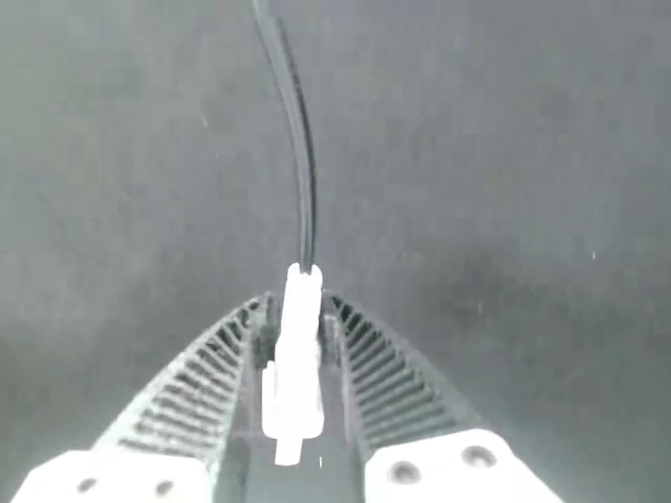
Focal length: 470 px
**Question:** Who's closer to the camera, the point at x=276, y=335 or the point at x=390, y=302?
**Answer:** point at x=276, y=335

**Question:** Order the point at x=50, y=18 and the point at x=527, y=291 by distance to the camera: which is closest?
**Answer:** point at x=527, y=291

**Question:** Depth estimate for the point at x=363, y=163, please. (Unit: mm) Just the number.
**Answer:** 204

